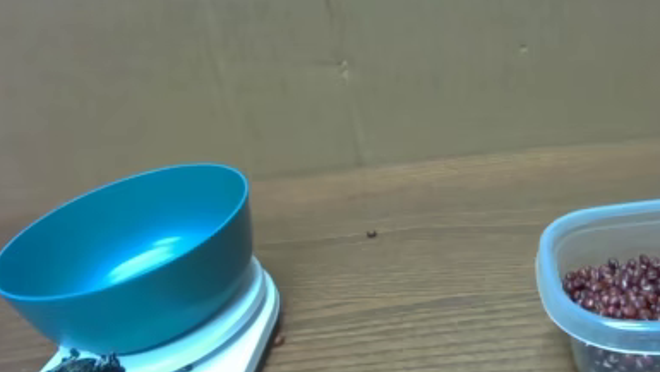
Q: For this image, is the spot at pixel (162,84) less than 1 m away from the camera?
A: Yes.
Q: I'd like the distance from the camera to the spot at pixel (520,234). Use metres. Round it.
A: About 0.45 m.
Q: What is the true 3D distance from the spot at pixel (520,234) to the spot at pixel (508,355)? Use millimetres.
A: About 140 mm.
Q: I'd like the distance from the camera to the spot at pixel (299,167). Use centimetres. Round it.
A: About 68 cm.
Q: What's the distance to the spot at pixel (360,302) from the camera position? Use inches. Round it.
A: About 17 in.
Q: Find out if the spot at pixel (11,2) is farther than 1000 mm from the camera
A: No.
